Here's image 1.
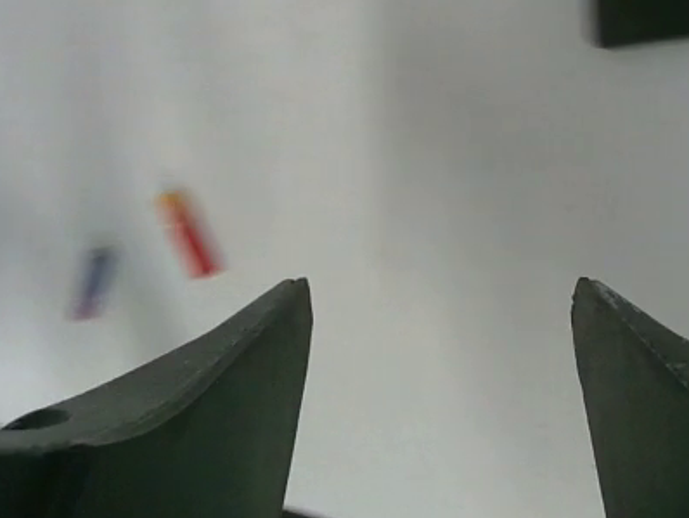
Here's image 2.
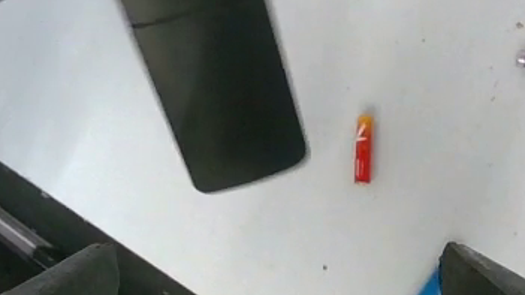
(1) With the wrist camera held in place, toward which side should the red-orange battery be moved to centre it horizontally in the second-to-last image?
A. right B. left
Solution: A. right
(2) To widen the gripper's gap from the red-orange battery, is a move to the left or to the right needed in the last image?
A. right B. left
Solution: B. left
